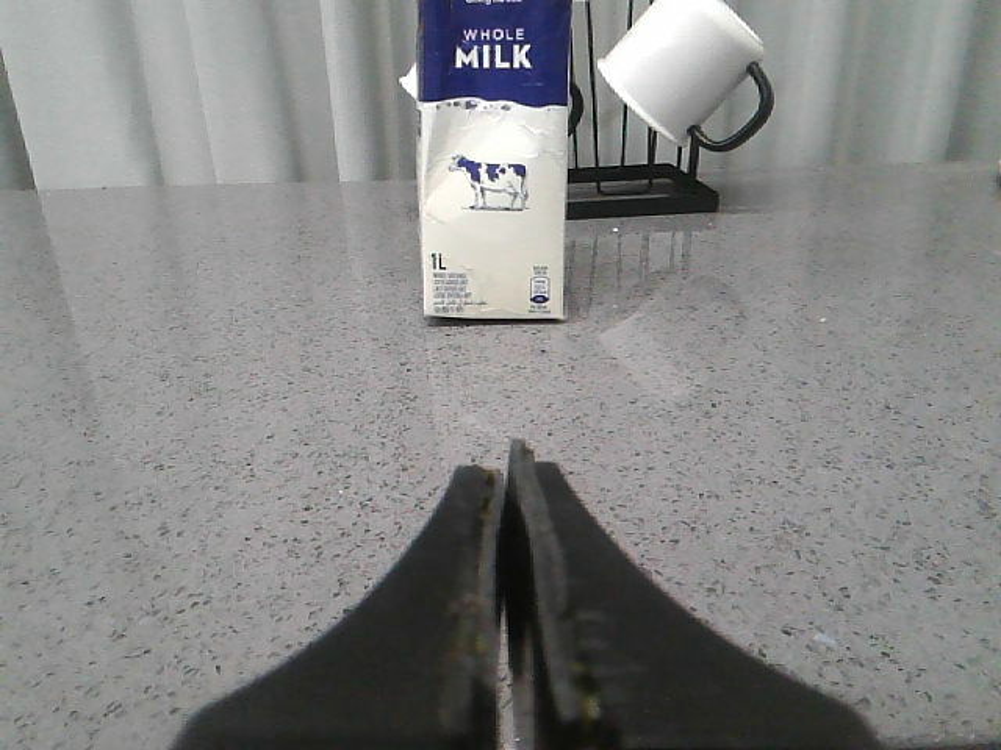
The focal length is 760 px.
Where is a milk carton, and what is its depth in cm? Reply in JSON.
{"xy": [493, 158], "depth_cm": 37.2}
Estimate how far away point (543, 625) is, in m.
0.08
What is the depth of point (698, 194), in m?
0.62
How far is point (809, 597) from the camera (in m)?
0.22
